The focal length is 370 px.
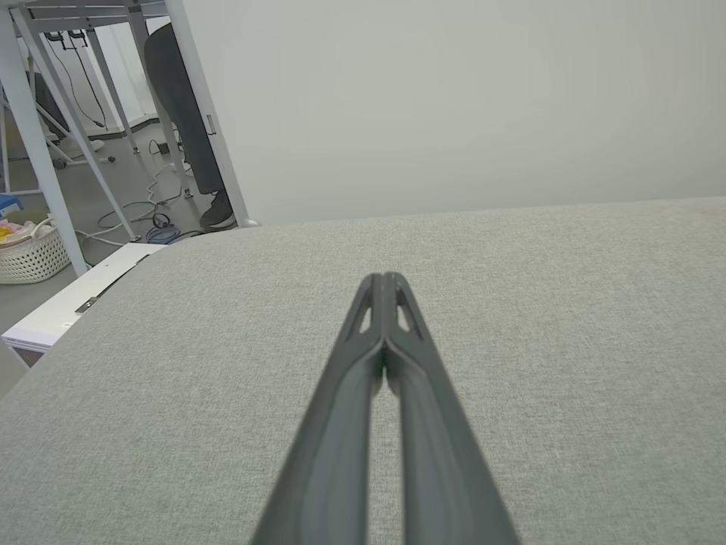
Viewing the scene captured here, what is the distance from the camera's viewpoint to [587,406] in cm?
22.7

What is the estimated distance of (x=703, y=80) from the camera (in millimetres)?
543

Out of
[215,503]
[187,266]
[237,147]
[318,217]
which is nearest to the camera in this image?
[215,503]

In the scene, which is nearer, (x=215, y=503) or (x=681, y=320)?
(x=215, y=503)

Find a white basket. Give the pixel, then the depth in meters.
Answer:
[28,264], 1.119 meters

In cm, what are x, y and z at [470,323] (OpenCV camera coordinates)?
(8.6, 4.0, 29.2)

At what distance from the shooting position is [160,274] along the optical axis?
43.4 cm

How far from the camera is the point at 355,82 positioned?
599 millimetres

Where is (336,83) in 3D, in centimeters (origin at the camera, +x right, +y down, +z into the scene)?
(-4.4, -31.5, 60.3)

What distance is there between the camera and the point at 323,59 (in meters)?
0.582

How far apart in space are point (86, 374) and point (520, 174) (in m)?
0.689

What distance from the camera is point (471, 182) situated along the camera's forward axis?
687mm

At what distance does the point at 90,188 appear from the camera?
1.882 meters

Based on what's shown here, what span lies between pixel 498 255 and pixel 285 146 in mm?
473

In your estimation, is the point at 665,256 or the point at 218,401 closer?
the point at 218,401

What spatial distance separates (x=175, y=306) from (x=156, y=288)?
0.185 ft

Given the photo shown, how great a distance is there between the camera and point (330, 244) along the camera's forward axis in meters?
0.426

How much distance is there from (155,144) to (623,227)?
8.442ft
